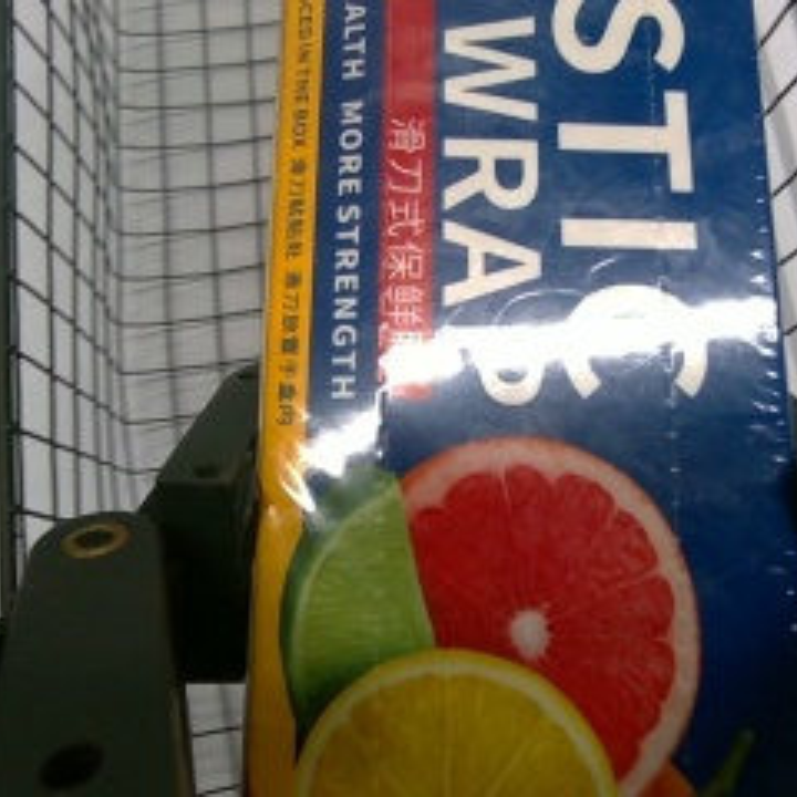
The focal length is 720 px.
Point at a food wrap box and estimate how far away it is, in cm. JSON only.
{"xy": [529, 606], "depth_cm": 6.8}
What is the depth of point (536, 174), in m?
0.078
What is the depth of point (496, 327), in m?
0.075
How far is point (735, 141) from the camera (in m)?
0.078
